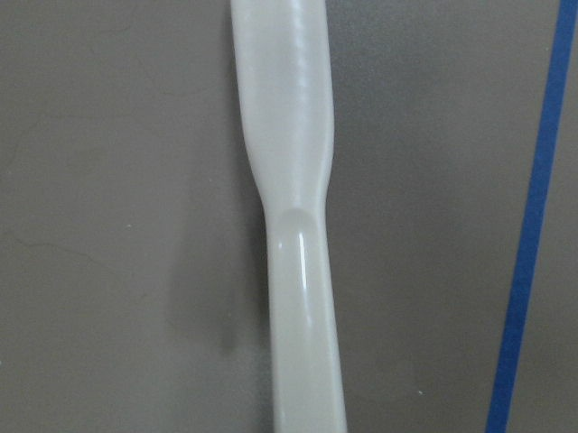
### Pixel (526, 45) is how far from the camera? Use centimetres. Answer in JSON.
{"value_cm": 22.3}

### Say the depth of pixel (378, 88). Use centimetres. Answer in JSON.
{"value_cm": 22.3}

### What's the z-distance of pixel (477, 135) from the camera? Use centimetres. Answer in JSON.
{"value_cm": 22.0}

